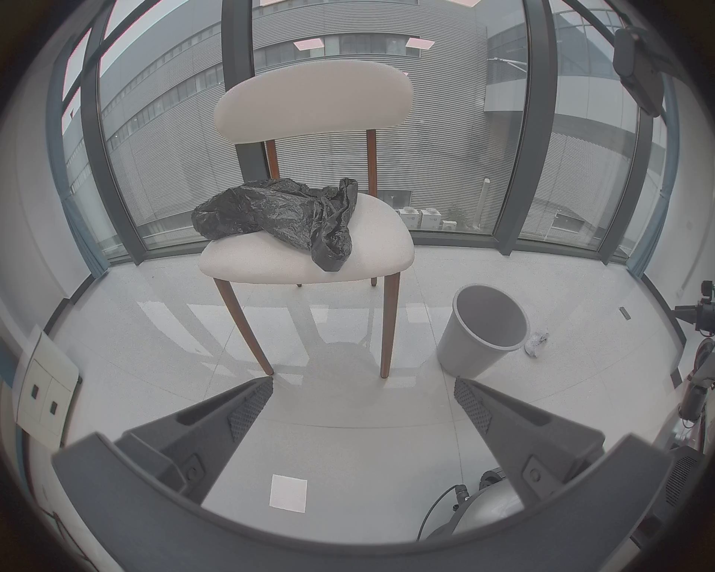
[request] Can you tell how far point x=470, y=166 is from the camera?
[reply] 87.3 cm
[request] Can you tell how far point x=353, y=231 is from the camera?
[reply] 31.8 cm
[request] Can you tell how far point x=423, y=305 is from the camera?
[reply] 78.3 cm
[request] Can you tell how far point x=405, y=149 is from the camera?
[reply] 84.7 cm
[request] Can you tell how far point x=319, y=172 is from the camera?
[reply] 93.6 cm
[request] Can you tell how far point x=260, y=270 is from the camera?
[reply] 27.2 cm
